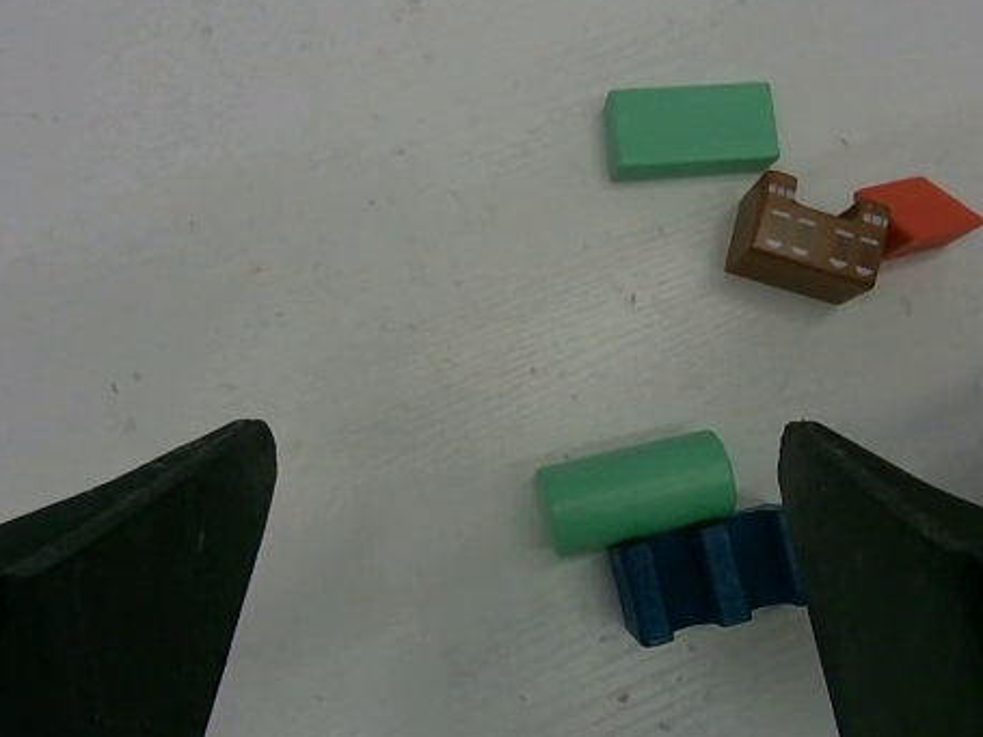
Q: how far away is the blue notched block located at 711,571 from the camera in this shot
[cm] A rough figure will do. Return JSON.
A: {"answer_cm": 26}
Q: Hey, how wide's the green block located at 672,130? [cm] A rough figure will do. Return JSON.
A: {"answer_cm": 3}
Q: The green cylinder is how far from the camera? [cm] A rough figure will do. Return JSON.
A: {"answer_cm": 26}
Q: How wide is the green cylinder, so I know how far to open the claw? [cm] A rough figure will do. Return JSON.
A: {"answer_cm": 3}
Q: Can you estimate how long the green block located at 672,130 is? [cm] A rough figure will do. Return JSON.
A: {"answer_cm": 6}
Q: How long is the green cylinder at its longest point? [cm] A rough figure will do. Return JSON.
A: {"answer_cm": 6}
